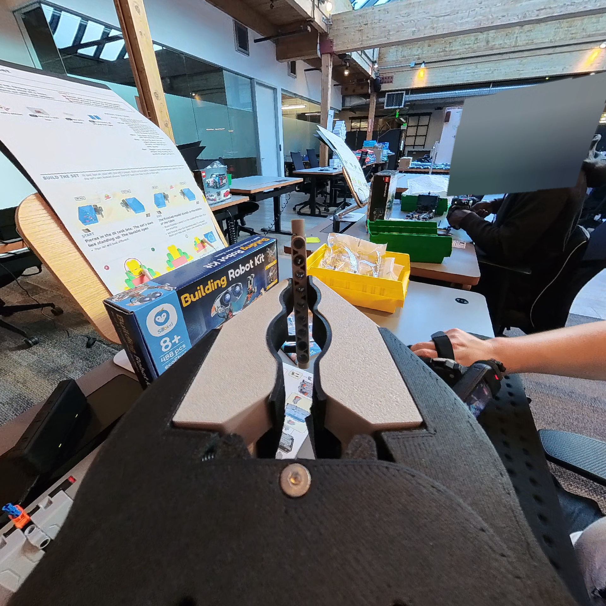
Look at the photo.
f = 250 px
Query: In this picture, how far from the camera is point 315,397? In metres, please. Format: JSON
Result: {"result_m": 0.07}
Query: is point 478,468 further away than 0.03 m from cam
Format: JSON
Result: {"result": true}
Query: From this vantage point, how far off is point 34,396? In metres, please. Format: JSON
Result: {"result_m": 1.32}
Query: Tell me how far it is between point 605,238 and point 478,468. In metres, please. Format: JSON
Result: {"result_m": 1.49}
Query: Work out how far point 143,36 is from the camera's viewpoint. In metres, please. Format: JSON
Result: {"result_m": 2.33}
